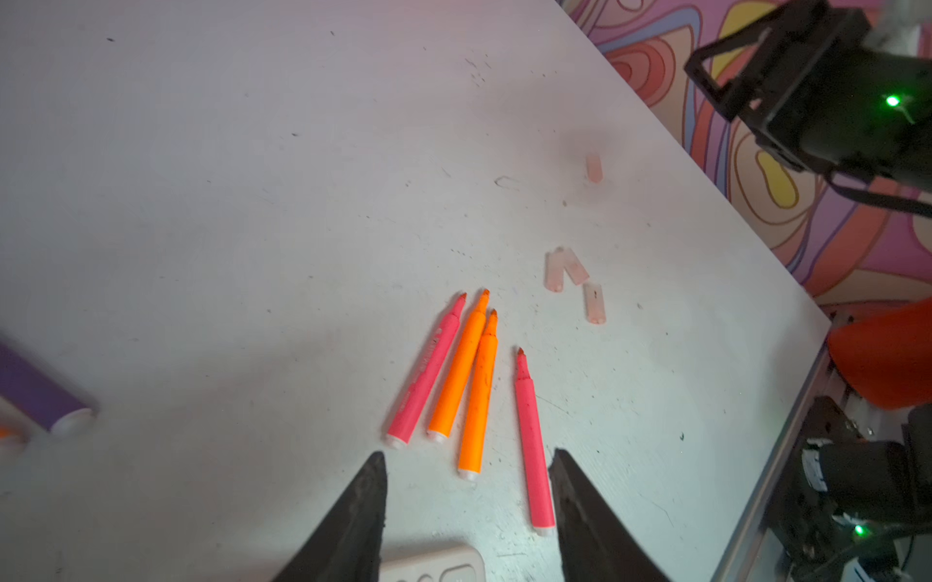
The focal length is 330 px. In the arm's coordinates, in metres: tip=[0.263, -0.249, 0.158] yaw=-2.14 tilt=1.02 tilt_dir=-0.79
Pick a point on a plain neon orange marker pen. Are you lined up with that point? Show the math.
Plain neon orange marker pen: pixel (477, 415)
Spot straight below the gripper: (391, 481)
Offset right in the image ≈ 0.054 m
Offset up in the image ≈ 0.039 m
Image right, in the arm's axes = (cos(yaw), sin(yaw)) = (cos(-2.14), sin(-2.14)) = (-0.539, -0.842)
Image up, in the arm's axes = (-sin(yaw), cos(yaw)) = (0.842, -0.539)
Move = offset right · image right + offset up · image up = 0.054 · (-0.539, -0.842) + 0.039 · (0.842, -0.539) = (0.004, -0.066) m
Goal = tip + move = (0.263, -0.249) + (0.004, -0.066) = (0.267, -0.315) m
Length of the move = √(0.004² + (-0.066)²) = 0.066 m
Lined up (within 0.02 m)? 0.066 ≥ 0.02, so no
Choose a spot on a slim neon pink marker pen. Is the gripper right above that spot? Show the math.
Slim neon pink marker pen: pixel (441, 340)
Spot straight below the gripper: (391, 481)
Offset right in the image ≈ 0.025 m
Offset up in the image ≈ 0.089 m
Image right, in the arm's axes = (cos(yaw), sin(yaw)) = (cos(-2.14), sin(-2.14)) = (-0.539, -0.842)
Image up, in the arm's axes = (-sin(yaw), cos(yaw)) = (0.842, -0.539)
Move = offset right · image right + offset up · image up = 0.025 · (-0.539, -0.842) + 0.089 · (0.842, -0.539) = (0.061, -0.069) m
Goal = tip + move = (0.263, -0.249) + (0.061, -0.069) = (0.324, -0.318) m
Length of the move = √(0.061² + (-0.069)²) = 0.092 m
Lined up (within 0.02 m)? 0.092 ≥ 0.02, so no
